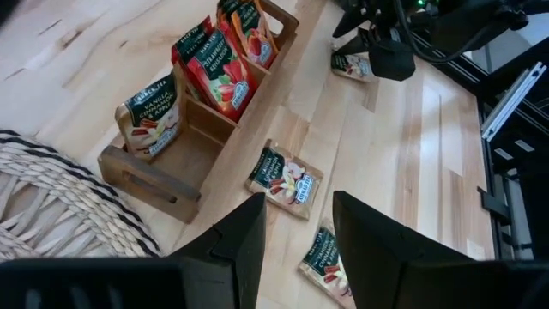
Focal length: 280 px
the red strawberry tea packet at (218, 65) or the dark label at (149, 104) farther away = red strawberry tea packet
the dark label at (149, 104) max extent (cm) = 3.8
the wooden tray z-depth (cm) = 18.2
distance between the red strawberry tea packet at (218, 65) and the dark label at (149, 104) (cm) = 7.8
